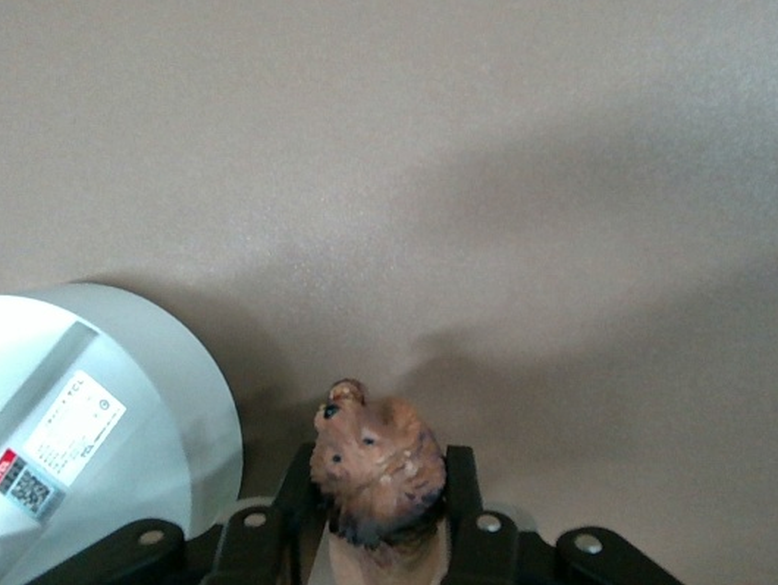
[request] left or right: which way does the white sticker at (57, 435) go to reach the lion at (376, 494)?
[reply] right
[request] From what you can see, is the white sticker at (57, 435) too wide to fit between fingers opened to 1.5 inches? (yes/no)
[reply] No
